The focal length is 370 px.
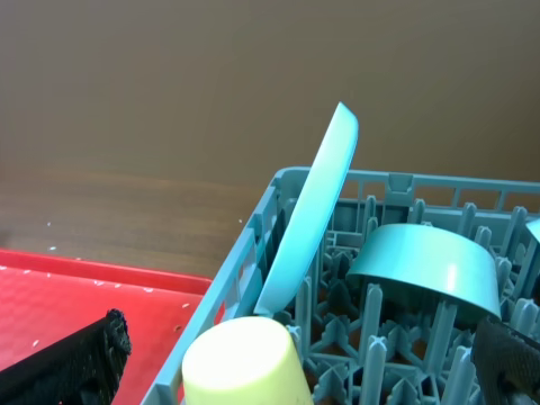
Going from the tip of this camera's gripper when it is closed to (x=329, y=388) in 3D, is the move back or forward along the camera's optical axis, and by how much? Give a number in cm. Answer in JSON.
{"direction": "forward", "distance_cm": 17.5}

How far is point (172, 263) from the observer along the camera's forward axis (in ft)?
1.485

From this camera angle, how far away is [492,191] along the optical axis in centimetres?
43.3

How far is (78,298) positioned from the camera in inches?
15.57

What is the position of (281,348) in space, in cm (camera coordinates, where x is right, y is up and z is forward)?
(0.6, -7.2, 18.1)

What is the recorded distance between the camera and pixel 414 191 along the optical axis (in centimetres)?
43.3

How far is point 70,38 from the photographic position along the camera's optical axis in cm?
64.2

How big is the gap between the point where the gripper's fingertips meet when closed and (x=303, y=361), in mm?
224

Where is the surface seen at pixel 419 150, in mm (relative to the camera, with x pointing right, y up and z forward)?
(241, 84, 570)

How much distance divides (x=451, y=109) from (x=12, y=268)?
0.621m

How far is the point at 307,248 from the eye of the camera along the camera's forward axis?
21.2cm

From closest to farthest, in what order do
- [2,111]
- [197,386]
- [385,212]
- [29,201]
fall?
[197,386], [385,212], [29,201], [2,111]

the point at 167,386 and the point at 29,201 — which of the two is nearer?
the point at 167,386

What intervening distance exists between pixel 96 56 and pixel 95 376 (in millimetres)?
680

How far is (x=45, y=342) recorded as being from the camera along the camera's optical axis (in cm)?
34.2

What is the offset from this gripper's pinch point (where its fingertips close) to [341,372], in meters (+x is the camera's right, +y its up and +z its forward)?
(0.047, -0.096, 0.180)

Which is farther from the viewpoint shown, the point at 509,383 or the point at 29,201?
the point at 29,201

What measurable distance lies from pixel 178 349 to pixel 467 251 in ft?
0.648

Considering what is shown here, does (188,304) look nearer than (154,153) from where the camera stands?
Yes

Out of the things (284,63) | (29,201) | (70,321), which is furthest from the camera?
(29,201)

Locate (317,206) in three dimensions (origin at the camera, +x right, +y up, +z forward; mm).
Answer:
(28, -2, 212)

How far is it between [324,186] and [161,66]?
50.8 centimetres

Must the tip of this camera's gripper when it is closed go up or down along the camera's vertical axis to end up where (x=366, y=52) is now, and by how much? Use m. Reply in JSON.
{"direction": "up", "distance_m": 0.258}

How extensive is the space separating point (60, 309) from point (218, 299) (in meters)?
0.227

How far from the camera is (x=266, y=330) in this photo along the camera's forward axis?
195mm

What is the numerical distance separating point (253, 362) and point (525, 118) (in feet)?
1.818

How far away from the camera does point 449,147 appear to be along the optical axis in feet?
1.828
